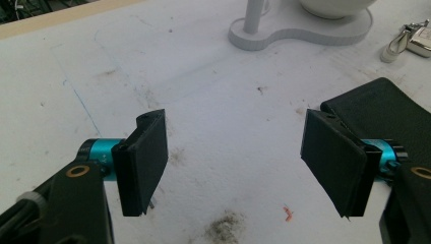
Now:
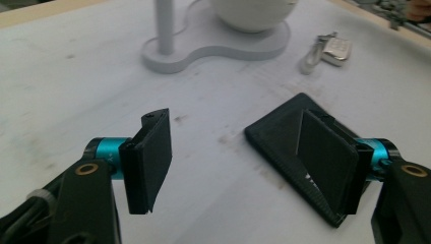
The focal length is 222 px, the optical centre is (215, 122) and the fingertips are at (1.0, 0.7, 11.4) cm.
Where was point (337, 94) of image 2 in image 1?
[422, 84]
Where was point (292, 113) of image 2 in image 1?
[370, 94]
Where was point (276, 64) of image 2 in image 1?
[355, 50]
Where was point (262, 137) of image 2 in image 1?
[339, 112]
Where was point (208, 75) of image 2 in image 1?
[287, 55]
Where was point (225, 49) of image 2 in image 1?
[304, 32]
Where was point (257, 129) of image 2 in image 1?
[335, 104]
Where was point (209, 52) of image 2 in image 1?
[289, 34]
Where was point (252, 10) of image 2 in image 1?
out of view
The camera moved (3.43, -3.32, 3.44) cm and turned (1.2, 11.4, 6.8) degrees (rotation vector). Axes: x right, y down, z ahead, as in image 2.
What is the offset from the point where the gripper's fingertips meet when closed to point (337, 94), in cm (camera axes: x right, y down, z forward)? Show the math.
Same point in image 1: (422, 84)
Lens distortion: small
Without the rotation = (422, 84) rotated by (-1.2, -11.4, -6.8) degrees = (347, 75)
Shift in y = 75 - 94 = -19 px
Pixels from centre = 75 - 122 = -47 px
Depth = (focal length × move down - pixels from centre × move ahead) / shift = (222 × (-3.32) - (-47) × 3.44) / (-19) = (-737.04 - (-161.68)) / (-19) = -575.36 / (-19) = 30.3 cm
Right of the camera ≈ 16.9 cm
Down from the camera ≈ -3.9 cm
Offset = (right, down, depth) - fingertips = (16.9, -3.9, 30.3) - (1.0, 0.7, 11.4) = (15.9, -4.6, 18.9) cm
Between the fingers? no
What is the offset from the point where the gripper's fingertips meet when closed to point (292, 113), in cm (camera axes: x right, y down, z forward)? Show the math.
Same point in image 1: (370, 94)
Lens distortion: small
Without the rotation = (370, 94) rotated by (-1.2, -11.4, -6.8) degrees = (308, 88)
Shift in y = 88 - 113 = -25 px
Pixels from centre = 88 - 122 = -34 px
Depth = (focal length × move down - pixels from centre × move ahead) / shift = (222 × (-3.32) - (-34) × 3.44) / (-25) = (-737.04 - (-116.96)) / (-25) = -620.08 / (-25) = 24.8 cm
Right of the camera = (x - centre x) × depth / focal length = (292 - 215) × 24.8 / 222 = 8.6 cm
Down from the camera = (y - centre y) × depth / focal length = (113 - 122) × 24.8 / 222 = -1.0 cm
Offset = (right, down, depth) - fingertips = (8.6, -1.0, 24.8) - (1.0, 0.7, 11.4) = (7.6, -1.7, 13.4) cm
Between the fingers? no
